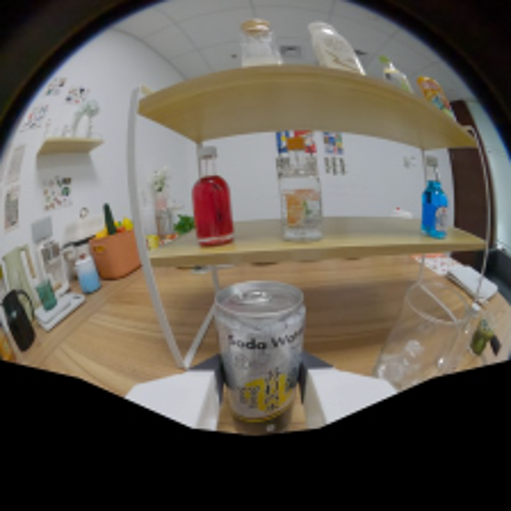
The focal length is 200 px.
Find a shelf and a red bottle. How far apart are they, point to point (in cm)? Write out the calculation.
Shelf: pixel (320, 238), depth ≈ 17.9 cm
Red bottle: pixel (213, 208), depth ≈ 17.7 cm
Gap across the image ≈ 10.3 cm
Depth gap = 17.9 - 17.7 = 0.2 cm
Distance = sqrt(gap across the image^2 + depth gap^2) = sqrt(10.3^2 + 0.2^2) = 10.3 cm
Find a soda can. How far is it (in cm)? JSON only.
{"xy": [261, 352], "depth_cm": 9.2}
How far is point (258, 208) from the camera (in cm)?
195.5
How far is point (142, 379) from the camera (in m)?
0.195
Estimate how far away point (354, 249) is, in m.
0.154
